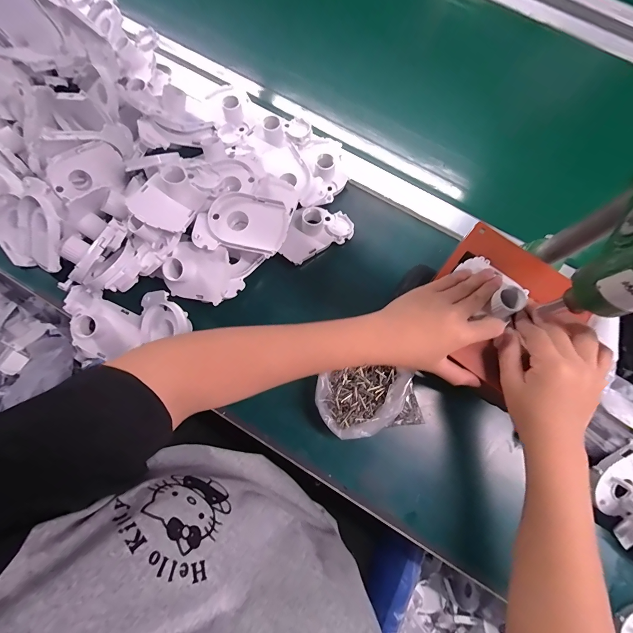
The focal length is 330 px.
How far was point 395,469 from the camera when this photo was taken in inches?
14.62

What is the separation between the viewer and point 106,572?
7.45 inches

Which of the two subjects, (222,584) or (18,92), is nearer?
(222,584)

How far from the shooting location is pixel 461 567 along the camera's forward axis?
1.100 ft

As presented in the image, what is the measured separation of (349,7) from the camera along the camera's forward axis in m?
1.03

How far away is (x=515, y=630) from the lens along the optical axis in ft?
0.88

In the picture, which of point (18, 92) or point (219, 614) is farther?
point (18, 92)

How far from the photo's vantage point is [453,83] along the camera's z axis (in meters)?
1.19

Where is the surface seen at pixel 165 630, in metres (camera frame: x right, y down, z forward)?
(-0.090, 0.188, 0.195)

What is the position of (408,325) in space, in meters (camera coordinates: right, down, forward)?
(0.084, 0.009, 0.300)

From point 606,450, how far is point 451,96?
1.31m

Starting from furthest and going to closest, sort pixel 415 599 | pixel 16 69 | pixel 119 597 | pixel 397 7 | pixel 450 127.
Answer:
pixel 450 127 → pixel 397 7 → pixel 415 599 → pixel 16 69 → pixel 119 597

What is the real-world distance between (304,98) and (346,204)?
1.03 m

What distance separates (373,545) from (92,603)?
1.360ft

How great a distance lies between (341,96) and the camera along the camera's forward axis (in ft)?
4.04

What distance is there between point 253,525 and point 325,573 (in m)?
0.07

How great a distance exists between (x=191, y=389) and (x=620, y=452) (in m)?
0.45

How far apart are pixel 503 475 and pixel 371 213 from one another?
1.176 feet

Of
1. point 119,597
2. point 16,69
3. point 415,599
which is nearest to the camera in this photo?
point 119,597

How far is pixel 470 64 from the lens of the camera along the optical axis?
113.8 centimetres

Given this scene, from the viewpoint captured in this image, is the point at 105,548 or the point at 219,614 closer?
the point at 105,548

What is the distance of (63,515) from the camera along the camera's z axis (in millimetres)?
192

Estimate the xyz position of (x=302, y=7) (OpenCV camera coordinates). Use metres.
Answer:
(-0.042, -0.945, 0.997)
